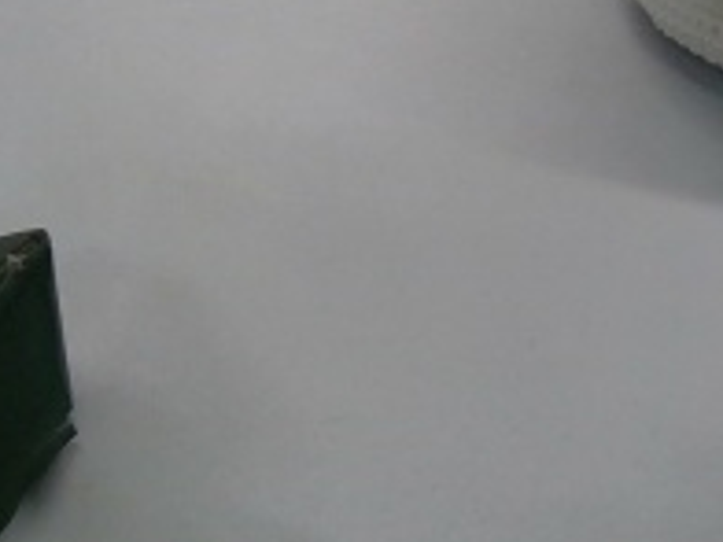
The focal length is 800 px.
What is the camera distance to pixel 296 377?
0.10m

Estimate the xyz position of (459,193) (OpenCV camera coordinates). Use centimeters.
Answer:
(1.5, -1.2, 11.9)

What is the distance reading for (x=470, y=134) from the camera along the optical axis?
12.5 centimetres

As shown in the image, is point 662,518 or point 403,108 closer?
point 662,518

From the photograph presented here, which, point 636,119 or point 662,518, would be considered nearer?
point 662,518

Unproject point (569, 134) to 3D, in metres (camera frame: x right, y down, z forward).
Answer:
(0.033, -0.022, 0.125)

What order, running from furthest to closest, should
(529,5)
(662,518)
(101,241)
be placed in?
(529,5)
(101,241)
(662,518)

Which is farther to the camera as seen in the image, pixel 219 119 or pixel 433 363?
pixel 219 119

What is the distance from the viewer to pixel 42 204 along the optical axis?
11.9 cm

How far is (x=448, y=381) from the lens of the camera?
10.2 centimetres

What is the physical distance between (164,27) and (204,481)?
3.28 inches

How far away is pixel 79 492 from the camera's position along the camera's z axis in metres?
0.10

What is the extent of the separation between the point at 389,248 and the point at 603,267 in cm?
3.0

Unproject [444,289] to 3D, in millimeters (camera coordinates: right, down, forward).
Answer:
(11, 2, 109)

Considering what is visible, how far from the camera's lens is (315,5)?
0.14m

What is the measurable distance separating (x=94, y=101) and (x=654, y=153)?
0.09 metres

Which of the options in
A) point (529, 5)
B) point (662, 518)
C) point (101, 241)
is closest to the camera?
point (662, 518)

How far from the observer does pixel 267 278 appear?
111 mm

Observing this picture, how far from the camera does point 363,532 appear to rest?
0.302 feet

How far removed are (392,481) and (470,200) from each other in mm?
43

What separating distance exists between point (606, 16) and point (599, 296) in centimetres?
6.1

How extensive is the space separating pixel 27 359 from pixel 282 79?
71mm

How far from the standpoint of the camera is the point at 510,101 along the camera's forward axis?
0.424 ft
